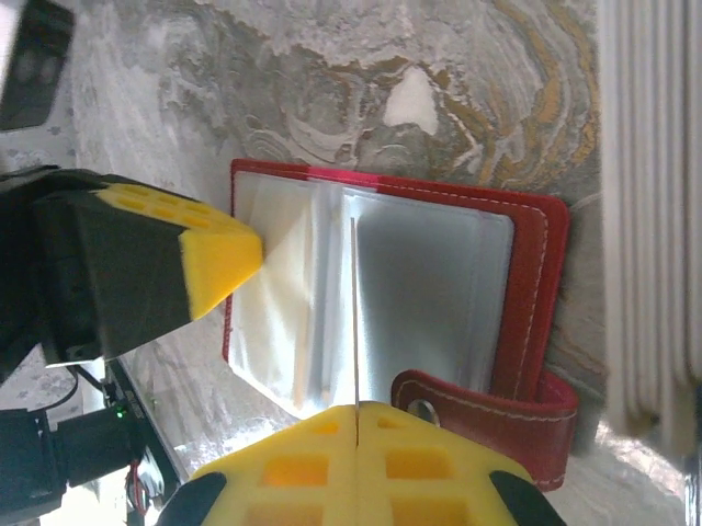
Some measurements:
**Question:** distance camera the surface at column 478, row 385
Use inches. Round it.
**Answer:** ~4 inches.

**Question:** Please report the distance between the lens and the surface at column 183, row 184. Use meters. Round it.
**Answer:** ~0.27 meters.

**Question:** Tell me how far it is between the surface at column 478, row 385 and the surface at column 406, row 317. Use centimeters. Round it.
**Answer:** ~3 centimeters.

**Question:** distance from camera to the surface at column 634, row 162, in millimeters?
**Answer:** ~86 millimeters.

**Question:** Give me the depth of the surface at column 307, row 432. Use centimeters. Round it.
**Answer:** ~8 centimeters.

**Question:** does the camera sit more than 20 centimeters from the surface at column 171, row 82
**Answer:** Yes.

